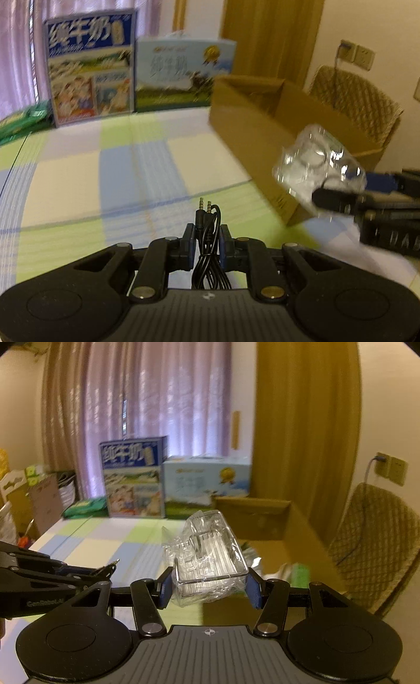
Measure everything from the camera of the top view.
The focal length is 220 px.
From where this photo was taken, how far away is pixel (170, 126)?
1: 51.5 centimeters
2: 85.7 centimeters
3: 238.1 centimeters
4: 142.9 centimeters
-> 1
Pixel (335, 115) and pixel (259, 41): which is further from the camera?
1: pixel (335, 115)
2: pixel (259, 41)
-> 2
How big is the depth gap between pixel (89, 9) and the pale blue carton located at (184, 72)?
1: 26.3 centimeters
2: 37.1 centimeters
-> 2
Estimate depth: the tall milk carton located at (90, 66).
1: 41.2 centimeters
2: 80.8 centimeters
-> 1
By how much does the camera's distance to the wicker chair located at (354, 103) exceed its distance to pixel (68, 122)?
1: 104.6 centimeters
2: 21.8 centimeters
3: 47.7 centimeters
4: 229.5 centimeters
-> 2
